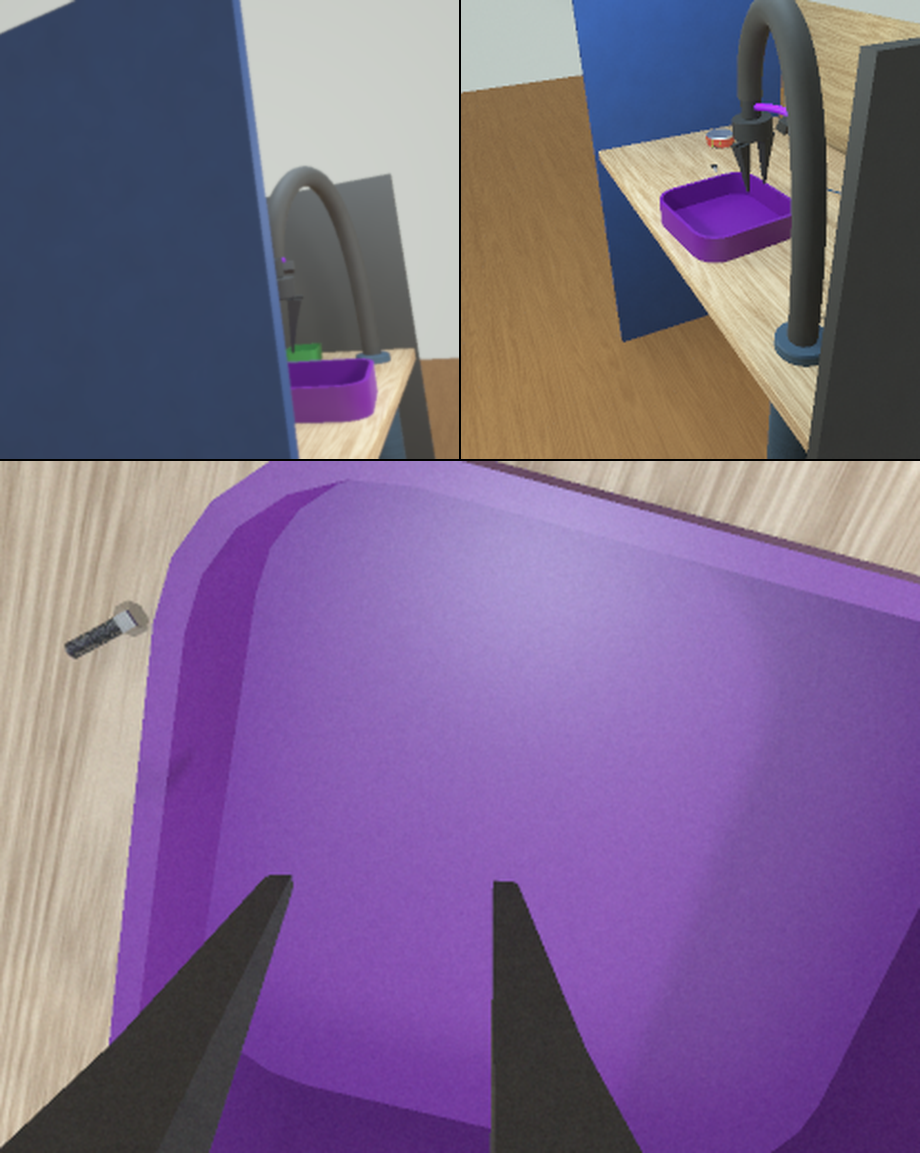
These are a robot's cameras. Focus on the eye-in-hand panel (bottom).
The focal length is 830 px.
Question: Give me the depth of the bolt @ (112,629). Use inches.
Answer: 10.3

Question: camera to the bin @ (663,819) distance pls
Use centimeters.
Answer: 27.7

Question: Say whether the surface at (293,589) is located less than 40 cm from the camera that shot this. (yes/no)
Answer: Yes

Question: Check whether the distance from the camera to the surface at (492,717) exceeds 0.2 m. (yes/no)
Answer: Yes

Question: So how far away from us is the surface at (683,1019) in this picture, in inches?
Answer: 12.2

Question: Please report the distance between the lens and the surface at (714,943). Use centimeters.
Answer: 29.4

